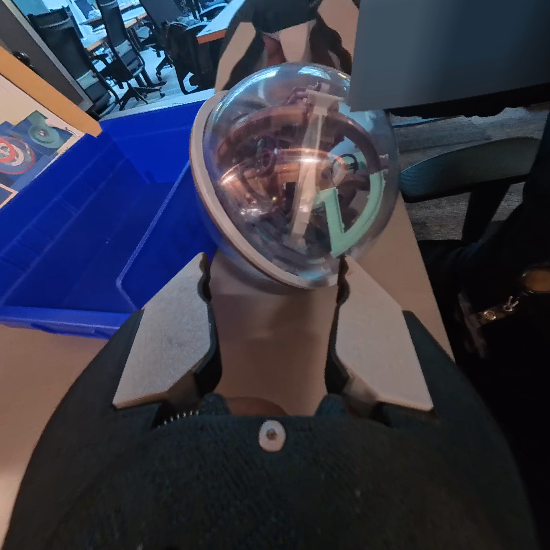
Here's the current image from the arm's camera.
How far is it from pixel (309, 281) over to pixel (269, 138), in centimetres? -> 8.0cm
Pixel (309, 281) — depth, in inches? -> 5.0in
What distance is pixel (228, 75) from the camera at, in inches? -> 8.1in
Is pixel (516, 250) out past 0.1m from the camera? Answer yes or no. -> yes
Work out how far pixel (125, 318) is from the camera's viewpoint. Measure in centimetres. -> 19.4cm
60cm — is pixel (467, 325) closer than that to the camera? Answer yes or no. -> yes
